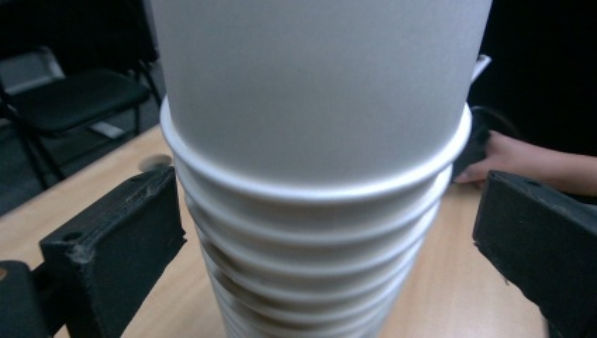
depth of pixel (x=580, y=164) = 0.372 m.
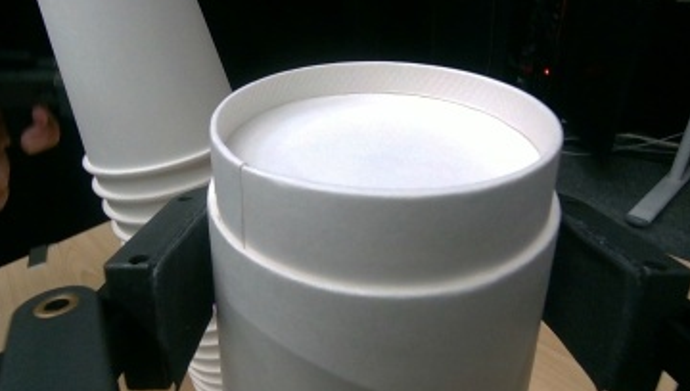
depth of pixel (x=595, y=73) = 1.663 m.
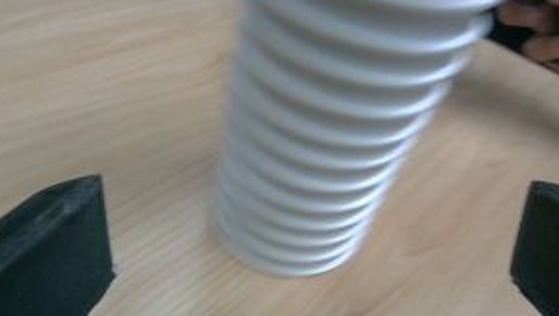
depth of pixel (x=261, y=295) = 0.202 m.
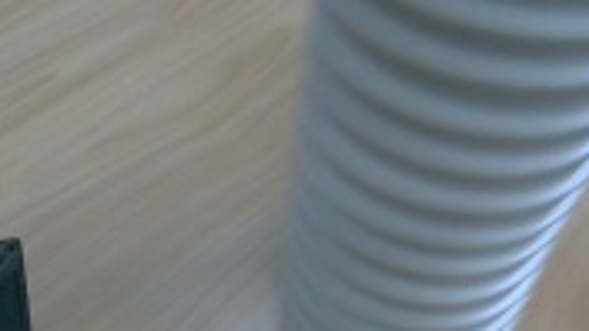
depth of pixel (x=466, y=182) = 0.178 m.
